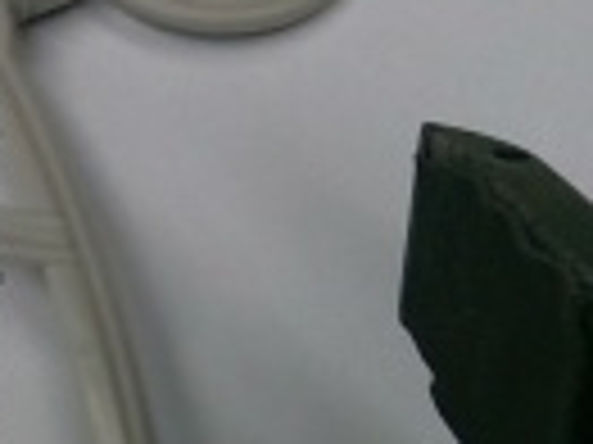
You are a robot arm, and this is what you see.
Operator: What's the distance from my viewpoint to point (291,278) in cm? No need to be exact.
Robot: 17 cm
Operator: Tell me the distance from the camera to point (97,43). (Unit: cm) No need to be exact.
Robot: 20 cm
Operator: Say whether point (310,92) sits closer to the lens than point (38,396) does. Write 1 for yes and 0 for no.
Robot: 0
Operator: how far away is point (165,346) from the camera in this shot
(Unit: cm) No need to be exact.
Robot: 17 cm
Operator: Compute the depth of point (513,215) in camera coordinates. (Unit: cm) No need to be exact.
Robot: 9 cm
Operator: Give the depth of point (500,323) relative to the camera. (Unit: cm) No need to be exact.
Robot: 9 cm
Operator: Point (513,215) and point (38,396): distance in cm? No need to be exact.
Robot: 10 cm
Operator: How much is the distance from point (310,92) to point (500,323) in cm? No need to be exact.
Robot: 11 cm
